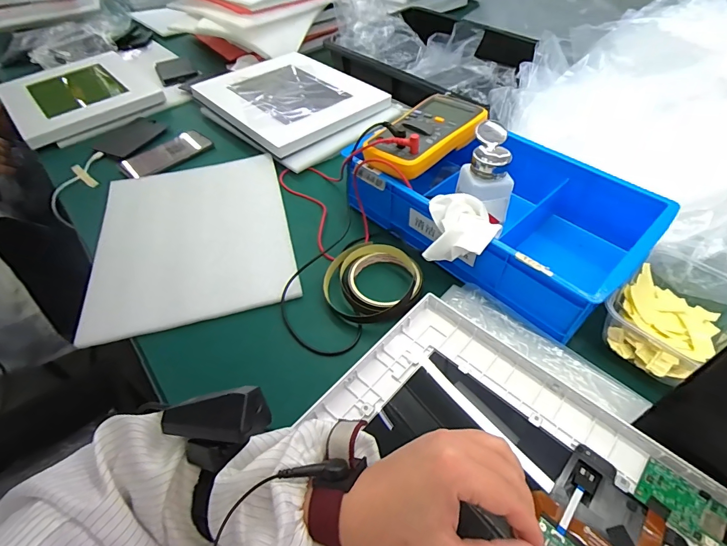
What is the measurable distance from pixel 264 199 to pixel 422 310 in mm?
296

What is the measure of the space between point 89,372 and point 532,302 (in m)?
0.798

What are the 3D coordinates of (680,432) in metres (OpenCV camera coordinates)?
(0.251, 0.126, 0.306)

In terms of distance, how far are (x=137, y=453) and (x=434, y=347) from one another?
0.266 meters

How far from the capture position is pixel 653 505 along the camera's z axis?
0.983 feet

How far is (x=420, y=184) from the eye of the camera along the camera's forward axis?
59.1 cm

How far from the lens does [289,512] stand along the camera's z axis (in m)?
0.208

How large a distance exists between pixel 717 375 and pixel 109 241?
64.7cm

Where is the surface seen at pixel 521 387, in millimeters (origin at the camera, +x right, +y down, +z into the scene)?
(151, 108, 369)

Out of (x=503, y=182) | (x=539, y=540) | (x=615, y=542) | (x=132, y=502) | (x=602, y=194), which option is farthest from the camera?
(x=602, y=194)

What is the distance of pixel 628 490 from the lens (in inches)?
12.14

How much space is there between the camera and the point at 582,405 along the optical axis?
34.7 cm

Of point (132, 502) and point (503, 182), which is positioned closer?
point (132, 502)

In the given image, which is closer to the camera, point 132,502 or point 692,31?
point 132,502

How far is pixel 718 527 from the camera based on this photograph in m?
0.289

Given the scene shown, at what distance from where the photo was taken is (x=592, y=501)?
0.991ft

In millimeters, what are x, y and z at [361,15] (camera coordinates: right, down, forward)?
(-4, -557, 837)

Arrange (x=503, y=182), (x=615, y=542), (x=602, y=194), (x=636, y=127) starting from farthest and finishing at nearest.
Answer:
(x=636, y=127) > (x=602, y=194) > (x=503, y=182) > (x=615, y=542)

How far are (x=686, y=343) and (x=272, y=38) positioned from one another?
0.888 m

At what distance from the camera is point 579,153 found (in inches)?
22.14

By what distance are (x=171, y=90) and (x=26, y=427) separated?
0.701 metres

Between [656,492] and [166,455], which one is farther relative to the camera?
[656,492]

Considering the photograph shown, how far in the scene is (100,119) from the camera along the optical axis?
69.7 centimetres
